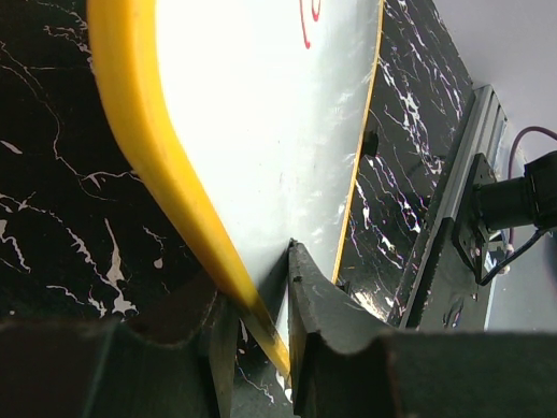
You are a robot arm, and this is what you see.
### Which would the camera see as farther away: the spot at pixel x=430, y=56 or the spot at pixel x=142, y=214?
the spot at pixel x=430, y=56

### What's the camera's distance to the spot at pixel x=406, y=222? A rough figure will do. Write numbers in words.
forty-five centimetres

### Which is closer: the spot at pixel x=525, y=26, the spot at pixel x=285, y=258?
the spot at pixel x=285, y=258

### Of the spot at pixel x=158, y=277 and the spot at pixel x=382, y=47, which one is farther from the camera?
the spot at pixel x=382, y=47

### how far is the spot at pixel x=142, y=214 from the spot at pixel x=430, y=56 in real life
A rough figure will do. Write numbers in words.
fifty-two centimetres

